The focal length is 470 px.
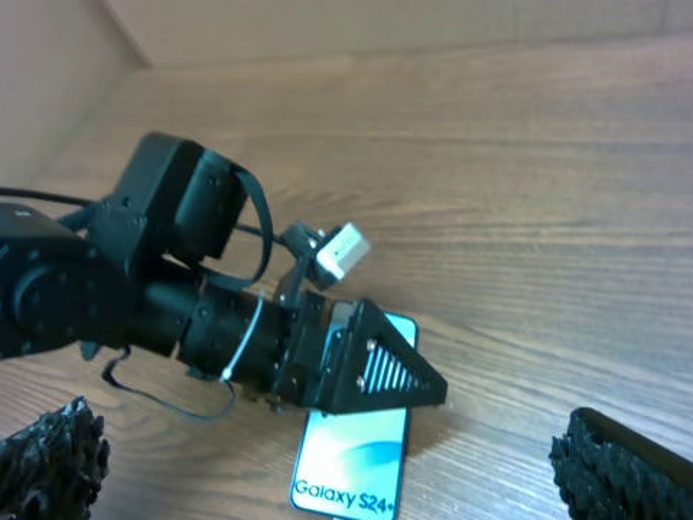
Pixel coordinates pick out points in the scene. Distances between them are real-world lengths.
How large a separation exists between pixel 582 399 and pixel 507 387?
0.164 feet

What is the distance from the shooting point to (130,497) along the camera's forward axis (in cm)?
40.4

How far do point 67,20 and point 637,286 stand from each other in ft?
3.172

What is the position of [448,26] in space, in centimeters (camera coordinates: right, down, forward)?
(12.8, -29.3, 58.6)

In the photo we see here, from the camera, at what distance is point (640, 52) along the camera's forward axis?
1.610ft

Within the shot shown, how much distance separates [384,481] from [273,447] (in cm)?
10.3

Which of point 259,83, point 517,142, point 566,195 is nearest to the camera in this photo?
point 566,195

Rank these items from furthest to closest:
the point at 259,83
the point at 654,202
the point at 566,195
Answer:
the point at 259,83 → the point at 566,195 → the point at 654,202

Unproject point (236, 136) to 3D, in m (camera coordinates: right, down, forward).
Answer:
(-0.156, -0.174, 0.658)

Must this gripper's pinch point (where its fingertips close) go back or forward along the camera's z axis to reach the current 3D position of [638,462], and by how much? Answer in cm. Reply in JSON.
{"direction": "back", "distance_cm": 2.2}

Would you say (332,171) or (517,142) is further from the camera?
(332,171)

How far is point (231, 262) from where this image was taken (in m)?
0.521

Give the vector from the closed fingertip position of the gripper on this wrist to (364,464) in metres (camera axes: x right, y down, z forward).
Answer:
(0.015, 0.114, 0.245)

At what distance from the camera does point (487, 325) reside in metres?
0.381

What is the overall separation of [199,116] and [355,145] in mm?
303

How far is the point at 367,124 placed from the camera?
1.888 ft

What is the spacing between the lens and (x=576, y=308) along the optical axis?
0.365 metres

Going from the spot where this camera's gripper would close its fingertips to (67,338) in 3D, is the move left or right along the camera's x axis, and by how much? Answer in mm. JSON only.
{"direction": "left", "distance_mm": 125}

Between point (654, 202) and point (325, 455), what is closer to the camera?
point (325, 455)

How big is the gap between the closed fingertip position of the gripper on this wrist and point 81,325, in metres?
0.168

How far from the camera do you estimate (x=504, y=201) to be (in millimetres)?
444

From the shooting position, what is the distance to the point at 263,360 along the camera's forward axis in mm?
270

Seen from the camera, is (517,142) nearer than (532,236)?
No

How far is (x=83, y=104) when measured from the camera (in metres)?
0.869

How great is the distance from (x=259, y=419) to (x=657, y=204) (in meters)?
0.382

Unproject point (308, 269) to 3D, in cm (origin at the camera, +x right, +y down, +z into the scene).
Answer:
(-2.7, 0.6, 32.4)

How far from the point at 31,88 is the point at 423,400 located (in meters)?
0.861
